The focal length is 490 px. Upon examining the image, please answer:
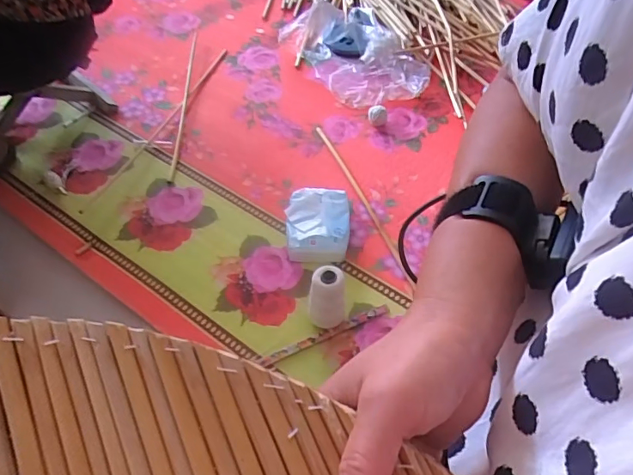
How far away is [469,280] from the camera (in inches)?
9.90

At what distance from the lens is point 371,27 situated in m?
1.162

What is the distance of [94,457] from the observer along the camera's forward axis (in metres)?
0.197

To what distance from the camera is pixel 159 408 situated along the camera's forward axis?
209mm

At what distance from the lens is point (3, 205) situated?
0.938 meters

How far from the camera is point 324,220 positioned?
2.822 feet

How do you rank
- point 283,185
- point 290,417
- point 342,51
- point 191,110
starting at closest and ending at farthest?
point 290,417
point 283,185
point 191,110
point 342,51

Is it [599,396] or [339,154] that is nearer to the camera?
[599,396]

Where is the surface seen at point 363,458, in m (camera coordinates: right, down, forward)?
(0.019, 0.087, 0.195)

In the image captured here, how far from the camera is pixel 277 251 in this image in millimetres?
872

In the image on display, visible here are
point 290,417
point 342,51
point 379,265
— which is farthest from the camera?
point 342,51

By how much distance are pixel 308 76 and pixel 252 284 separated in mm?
593

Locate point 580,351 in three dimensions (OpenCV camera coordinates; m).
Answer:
(0.107, 0.046, 0.198)

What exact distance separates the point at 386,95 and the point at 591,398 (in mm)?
1000

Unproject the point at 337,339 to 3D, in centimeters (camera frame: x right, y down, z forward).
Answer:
(3.2, 15.9, 76.5)

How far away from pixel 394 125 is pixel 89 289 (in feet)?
2.233

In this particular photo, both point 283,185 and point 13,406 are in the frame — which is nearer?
point 13,406

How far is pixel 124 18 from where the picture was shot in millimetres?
1304

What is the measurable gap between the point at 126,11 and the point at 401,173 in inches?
34.53

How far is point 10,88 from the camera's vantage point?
875 millimetres

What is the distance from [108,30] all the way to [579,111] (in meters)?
1.385

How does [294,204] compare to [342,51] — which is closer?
[294,204]

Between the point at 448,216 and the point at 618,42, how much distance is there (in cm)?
12.4
